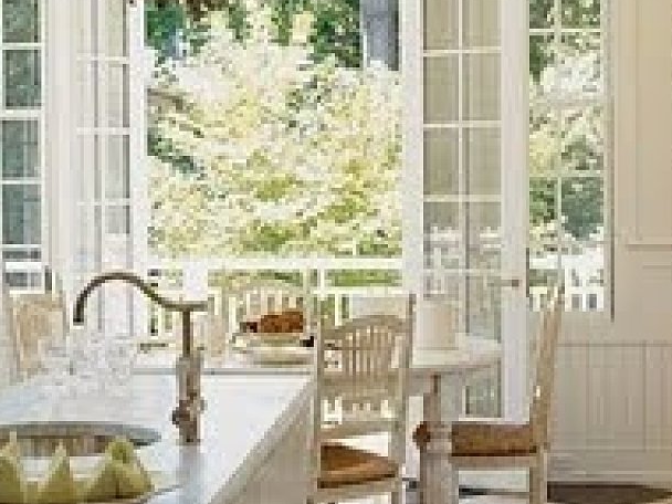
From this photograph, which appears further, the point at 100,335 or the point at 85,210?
the point at 85,210

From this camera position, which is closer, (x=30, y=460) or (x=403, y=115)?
(x=30, y=460)

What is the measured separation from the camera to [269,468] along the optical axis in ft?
9.48

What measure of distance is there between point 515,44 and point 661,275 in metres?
1.25

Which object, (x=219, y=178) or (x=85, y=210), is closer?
(x=85, y=210)

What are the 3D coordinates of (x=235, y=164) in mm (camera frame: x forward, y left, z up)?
(12178, 768, 675)

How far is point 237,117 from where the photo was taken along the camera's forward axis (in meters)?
12.1

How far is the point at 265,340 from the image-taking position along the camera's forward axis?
5673 millimetres

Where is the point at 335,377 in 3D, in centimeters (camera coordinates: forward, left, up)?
(496, 0, -39)

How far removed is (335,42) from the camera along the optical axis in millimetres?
12901

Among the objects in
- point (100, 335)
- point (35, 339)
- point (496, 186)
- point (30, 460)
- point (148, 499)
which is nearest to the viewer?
point (148, 499)

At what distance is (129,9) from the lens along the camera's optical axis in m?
7.35

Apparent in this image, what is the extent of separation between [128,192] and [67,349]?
13.9 feet

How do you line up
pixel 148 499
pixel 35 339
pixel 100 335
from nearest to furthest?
pixel 148 499, pixel 100 335, pixel 35 339

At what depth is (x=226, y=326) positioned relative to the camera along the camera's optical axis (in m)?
6.14

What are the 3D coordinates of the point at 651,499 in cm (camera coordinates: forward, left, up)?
(687, -134, -105)

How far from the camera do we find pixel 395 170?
12208 mm

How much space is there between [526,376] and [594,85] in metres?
1.39

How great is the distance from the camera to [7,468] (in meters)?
2.02

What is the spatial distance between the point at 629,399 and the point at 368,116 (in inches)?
213

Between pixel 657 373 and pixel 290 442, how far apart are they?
4.19m

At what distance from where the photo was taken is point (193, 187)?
40.3 feet

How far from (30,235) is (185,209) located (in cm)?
502
